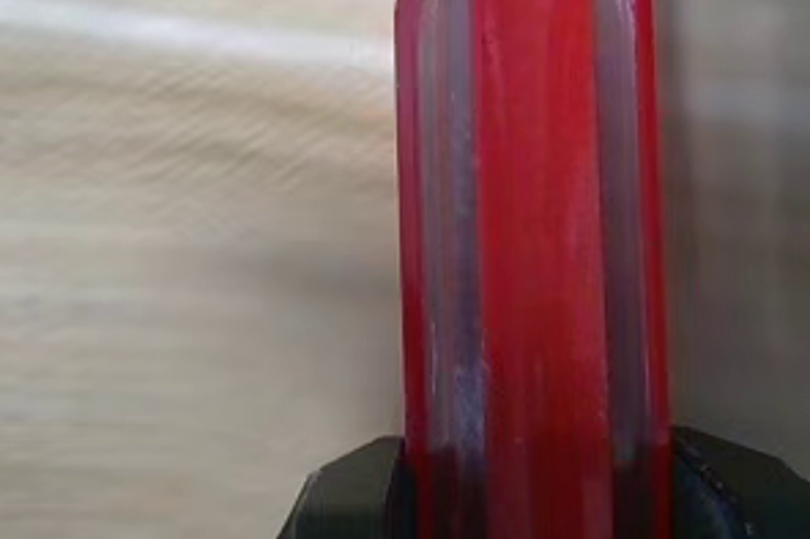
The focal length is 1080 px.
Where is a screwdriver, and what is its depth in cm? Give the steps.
Position in the image: (537, 458)
Edges: (406, 449), (669, 440)
Size in pixels = √((669 - 406)² + (449 - 440)²) = 263 px
Physical size ≈ 2.2 cm
Depth = focal length × physical size / size in pixels = 1080 × 2.2 / 263 = 9.0 cm
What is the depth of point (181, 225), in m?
0.11
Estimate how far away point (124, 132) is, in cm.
11.0
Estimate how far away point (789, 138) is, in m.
0.10
